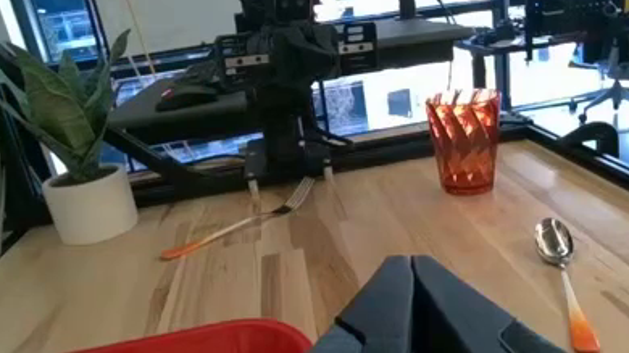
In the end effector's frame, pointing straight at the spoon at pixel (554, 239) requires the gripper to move down.
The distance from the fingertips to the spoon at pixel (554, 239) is 16.0 inches.
